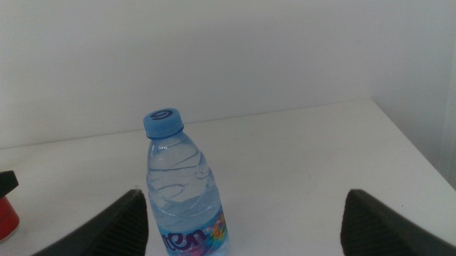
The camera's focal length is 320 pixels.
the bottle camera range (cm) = 28.1
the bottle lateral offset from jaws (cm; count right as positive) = -4.5
